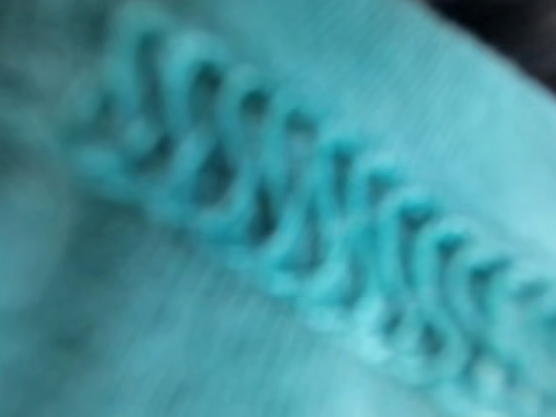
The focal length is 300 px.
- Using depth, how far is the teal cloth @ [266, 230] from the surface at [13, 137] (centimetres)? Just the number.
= 6.0
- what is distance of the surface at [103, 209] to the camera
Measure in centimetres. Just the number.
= 7.5
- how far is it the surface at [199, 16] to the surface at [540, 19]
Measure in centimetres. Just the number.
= 12.0
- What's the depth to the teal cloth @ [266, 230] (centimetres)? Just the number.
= 8.0
